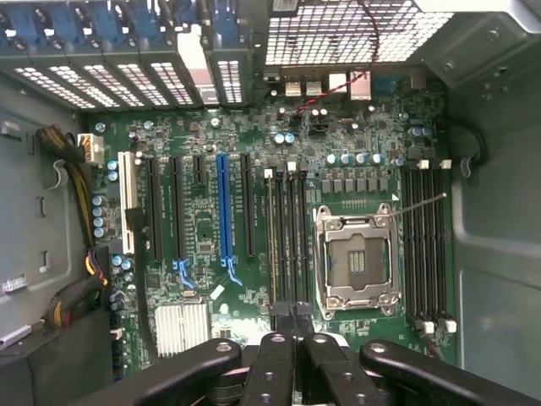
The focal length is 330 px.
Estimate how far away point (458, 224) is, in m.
0.301
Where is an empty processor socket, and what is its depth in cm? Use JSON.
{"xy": [356, 261], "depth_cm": 29.8}
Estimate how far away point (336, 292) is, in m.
0.295
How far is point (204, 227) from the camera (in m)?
0.294
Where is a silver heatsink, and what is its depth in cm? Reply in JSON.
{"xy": [180, 325], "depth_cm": 28.5}
